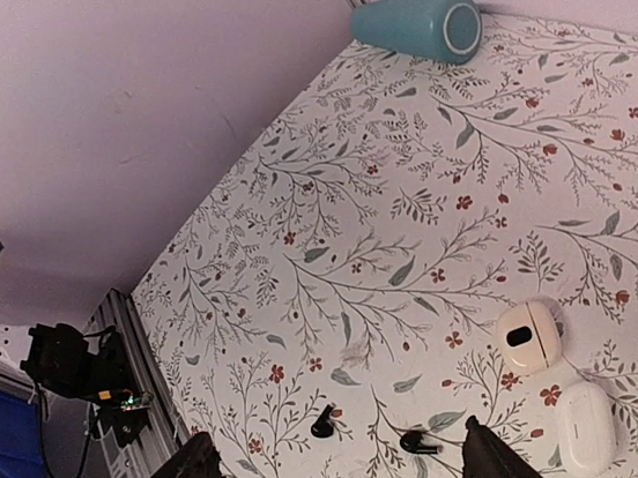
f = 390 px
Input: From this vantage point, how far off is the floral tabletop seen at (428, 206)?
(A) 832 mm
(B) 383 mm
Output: (B) 383 mm
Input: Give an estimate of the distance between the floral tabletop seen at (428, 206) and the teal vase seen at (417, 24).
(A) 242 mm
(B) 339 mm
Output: (A) 242 mm
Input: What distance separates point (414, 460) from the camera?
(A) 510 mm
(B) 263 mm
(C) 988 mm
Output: (B) 263 mm
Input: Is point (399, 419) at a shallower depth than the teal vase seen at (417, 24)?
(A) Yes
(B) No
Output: (A) Yes
